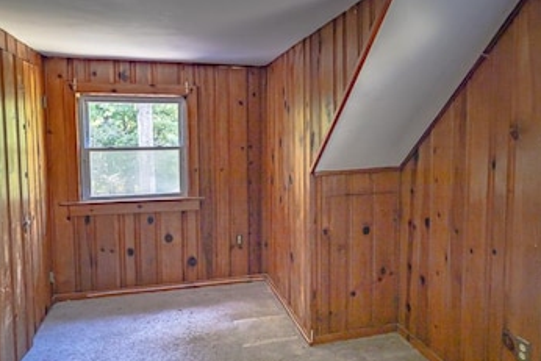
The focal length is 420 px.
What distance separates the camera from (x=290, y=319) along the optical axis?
3441mm

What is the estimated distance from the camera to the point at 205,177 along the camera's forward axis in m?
4.25

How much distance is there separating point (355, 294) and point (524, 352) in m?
1.25

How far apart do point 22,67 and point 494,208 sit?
10.9 ft

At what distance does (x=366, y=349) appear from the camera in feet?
9.65

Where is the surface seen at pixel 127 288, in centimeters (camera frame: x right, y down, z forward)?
(-133, 101, 413)

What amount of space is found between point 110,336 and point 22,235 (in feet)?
3.17

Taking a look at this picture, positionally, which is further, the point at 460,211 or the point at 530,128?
the point at 460,211

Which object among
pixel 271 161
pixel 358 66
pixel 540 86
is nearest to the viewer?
pixel 540 86

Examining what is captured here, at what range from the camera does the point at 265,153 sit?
432cm

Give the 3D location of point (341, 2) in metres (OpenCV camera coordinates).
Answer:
(0.38, -0.93, 2.16)

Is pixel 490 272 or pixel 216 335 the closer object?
pixel 490 272

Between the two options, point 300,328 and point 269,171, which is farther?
point 269,171

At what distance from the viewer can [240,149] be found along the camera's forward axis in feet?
14.2

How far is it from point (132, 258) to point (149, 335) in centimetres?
103

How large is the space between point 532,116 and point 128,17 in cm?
222

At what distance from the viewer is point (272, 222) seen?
4158 mm

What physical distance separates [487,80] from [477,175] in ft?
1.70

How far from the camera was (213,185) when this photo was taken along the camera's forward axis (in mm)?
4284

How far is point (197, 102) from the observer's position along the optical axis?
4138 millimetres

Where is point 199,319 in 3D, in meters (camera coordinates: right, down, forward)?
(-0.56, 1.12, 3.51)

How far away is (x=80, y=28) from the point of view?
2.78 metres

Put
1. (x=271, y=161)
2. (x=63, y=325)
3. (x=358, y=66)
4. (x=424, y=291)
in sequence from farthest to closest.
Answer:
(x=271, y=161) → (x=63, y=325) → (x=424, y=291) → (x=358, y=66)
